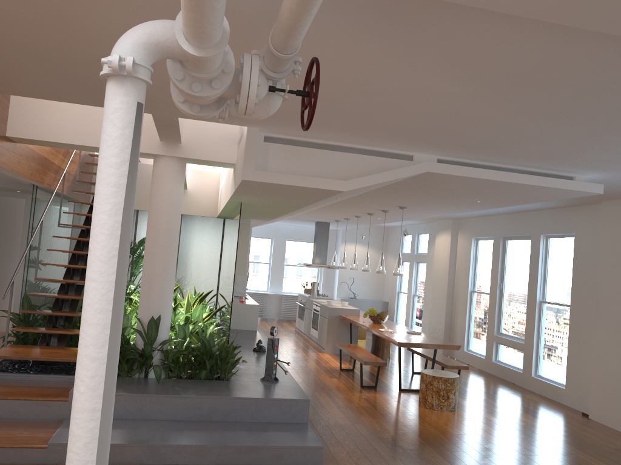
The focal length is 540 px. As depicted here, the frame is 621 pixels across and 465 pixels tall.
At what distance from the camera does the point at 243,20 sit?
7.91 feet

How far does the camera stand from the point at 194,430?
4493 mm

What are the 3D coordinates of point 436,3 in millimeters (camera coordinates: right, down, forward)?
(495, -901, 2116)

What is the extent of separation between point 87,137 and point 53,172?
1942 millimetres

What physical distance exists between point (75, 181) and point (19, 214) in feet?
6.34

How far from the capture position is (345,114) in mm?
3796

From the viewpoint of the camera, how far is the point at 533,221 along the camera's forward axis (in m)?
8.34

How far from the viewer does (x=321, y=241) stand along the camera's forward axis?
39.4ft

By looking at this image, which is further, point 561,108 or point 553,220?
point 553,220

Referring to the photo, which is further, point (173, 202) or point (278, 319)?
point (278, 319)

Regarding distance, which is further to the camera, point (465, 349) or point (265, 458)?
point (465, 349)

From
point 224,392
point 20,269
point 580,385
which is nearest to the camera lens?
point 224,392

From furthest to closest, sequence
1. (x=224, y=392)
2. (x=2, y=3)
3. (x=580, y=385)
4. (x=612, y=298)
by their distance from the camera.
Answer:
(x=580, y=385), (x=612, y=298), (x=224, y=392), (x=2, y=3)

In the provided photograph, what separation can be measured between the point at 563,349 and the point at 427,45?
6.34m

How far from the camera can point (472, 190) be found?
5607mm

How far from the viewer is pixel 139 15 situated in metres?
2.46

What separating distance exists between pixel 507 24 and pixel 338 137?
2.36 meters

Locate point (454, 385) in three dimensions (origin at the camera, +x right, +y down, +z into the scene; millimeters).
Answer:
(1724, 1840, 6438)

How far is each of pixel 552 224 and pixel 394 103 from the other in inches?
213

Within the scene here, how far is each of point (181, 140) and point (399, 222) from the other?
8145 mm

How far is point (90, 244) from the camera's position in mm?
1445

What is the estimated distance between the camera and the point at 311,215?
10.6 m

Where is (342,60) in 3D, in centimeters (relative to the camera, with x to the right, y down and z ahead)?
(17, -89, 280)
